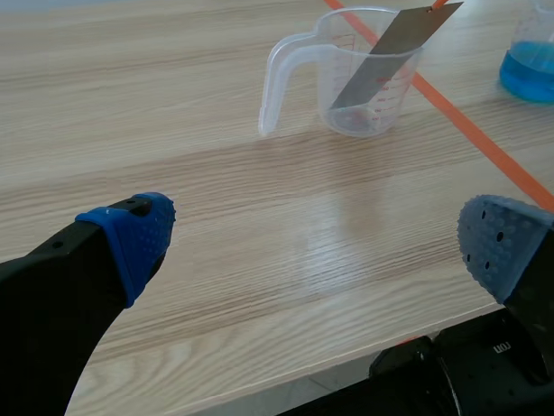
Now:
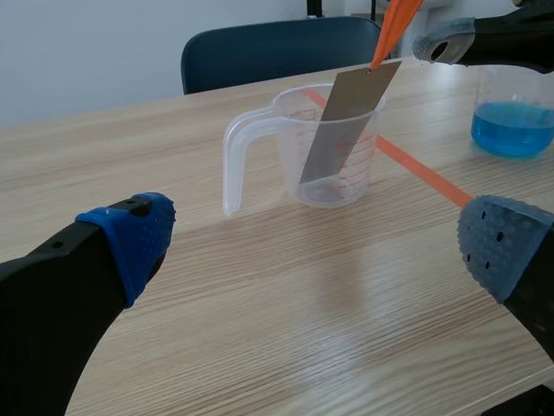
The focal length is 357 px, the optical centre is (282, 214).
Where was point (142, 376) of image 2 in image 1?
[197, 273]
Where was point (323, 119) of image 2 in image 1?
[370, 52]
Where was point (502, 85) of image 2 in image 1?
[546, 25]
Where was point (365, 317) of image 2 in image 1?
[386, 239]
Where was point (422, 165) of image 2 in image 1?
[448, 102]
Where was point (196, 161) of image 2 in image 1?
[223, 75]
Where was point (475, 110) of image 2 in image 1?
[510, 49]
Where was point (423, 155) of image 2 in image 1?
[449, 91]
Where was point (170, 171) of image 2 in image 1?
[198, 83]
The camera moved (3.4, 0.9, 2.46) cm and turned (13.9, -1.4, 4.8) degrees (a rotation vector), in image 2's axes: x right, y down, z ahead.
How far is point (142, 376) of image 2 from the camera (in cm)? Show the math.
Match in image 1: (197, 273)
Lens distortion: small
Without the rotation = (197, 273) rotated by (-13.9, 1.4, -4.8) degrees = (209, 374)
Disparity in x = 209 - 142 = 67 px
Pixels from centre = 209 - 282 = -73 px
Depth = (focal length * move right - pixels from centre * move ahead) / disparity = (357 * 3.4 - (-73) * 2.46) / 67 = (1213.8 - (-179.58)) / 67 = 1393.38 / 67 = 20.8 cm
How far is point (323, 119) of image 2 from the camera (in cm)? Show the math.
Match in image 1: (370, 52)
Lens distortion: small
Without the rotation = (370, 52) rotated by (-13.9, 1.4, -4.8) degrees = (363, 141)
Disparity in x = 363 - 323 = 40 px
Pixels from centre = 363 - 282 = 81 px
Depth = (focal length * move right - pixels from centre * move ahead) / disparity = (357 * 3.4 - 81 * 2.46) / 40 = (1213.8 - 199.26) / 40 = 1014.54 / 40 = 25.4 cm
